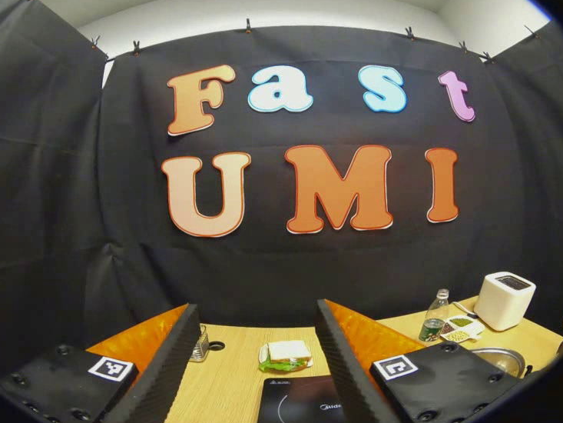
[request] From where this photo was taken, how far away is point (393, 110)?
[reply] About 0.790 metres.
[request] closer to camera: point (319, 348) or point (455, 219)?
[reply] Point (319, 348).
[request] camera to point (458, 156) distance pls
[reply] About 0.789 metres.
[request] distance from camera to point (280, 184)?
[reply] About 0.808 metres.
